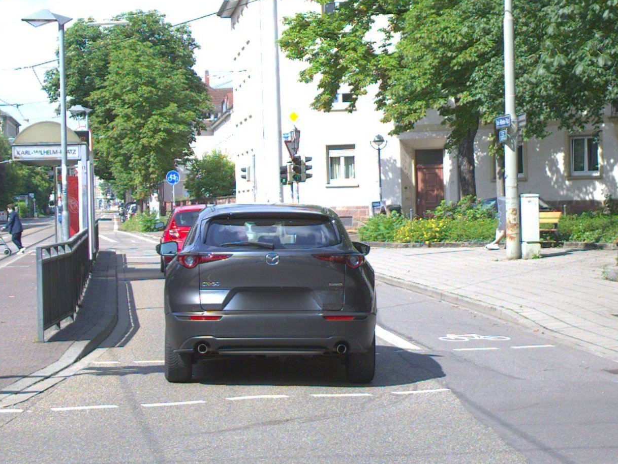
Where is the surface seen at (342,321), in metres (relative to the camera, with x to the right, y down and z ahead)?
(0.27, 0.71, 13.80)

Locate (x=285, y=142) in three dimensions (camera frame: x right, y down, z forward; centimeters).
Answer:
(-93, -354, 6949)

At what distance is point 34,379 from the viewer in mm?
14863

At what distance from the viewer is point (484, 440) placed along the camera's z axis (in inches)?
436

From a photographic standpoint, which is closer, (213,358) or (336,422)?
(336,422)

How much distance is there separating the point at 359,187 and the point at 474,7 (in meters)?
24.7

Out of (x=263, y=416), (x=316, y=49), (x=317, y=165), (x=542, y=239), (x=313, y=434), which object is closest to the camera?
(x=313, y=434)

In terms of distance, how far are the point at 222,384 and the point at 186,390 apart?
0.44m

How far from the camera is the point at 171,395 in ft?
45.6

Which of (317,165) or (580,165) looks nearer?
(317,165)

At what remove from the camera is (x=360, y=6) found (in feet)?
200

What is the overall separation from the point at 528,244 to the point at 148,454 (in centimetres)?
2623

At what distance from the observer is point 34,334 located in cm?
1882

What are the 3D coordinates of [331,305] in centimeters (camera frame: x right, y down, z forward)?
(18, 57, 1379)

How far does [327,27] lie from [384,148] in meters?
7.60

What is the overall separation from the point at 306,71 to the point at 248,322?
5595 centimetres

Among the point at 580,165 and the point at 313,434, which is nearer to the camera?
the point at 313,434

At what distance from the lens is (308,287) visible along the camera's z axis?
45.3 ft

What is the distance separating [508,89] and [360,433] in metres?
30.6

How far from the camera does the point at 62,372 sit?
15688 mm

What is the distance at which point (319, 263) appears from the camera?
45.4ft

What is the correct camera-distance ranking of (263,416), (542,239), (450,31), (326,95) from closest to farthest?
(263,416) → (542,239) → (450,31) → (326,95)

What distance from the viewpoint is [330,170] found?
6903 centimetres
